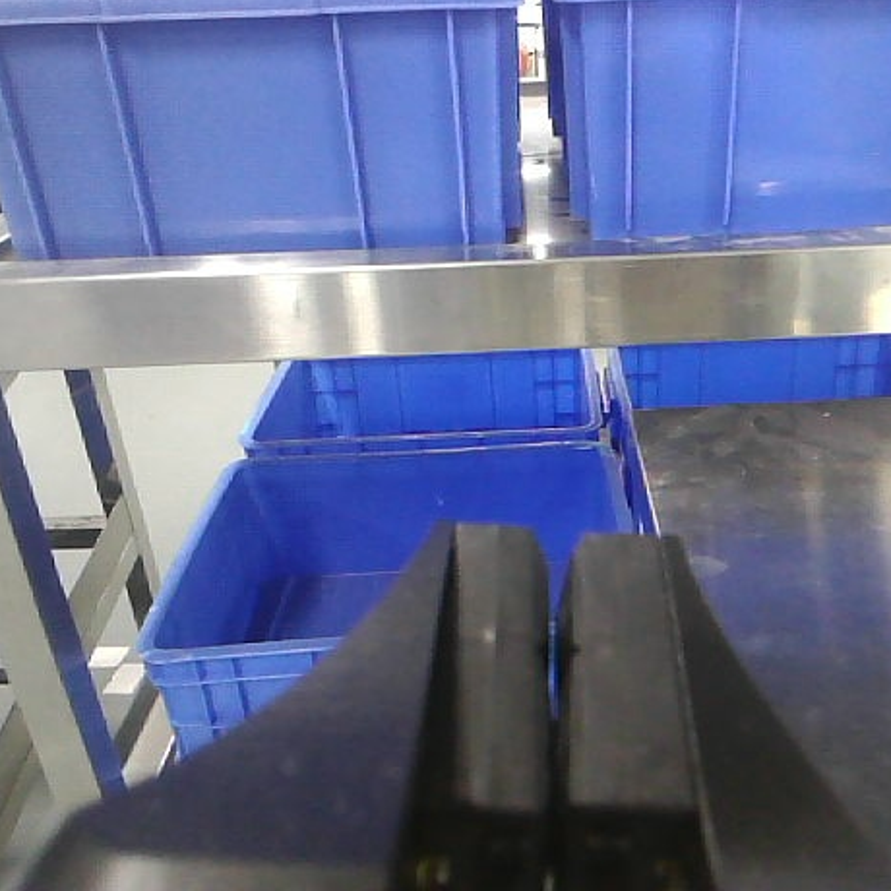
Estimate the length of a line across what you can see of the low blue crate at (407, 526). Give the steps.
True size ≈ 50.4 cm
Edges: (140, 638), (601, 445)
Apparent size = √((601 - 140)² + (638 - 445)²) = 500 px
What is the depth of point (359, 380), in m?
1.359
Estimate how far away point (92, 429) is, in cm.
132.5
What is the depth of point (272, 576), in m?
1.079
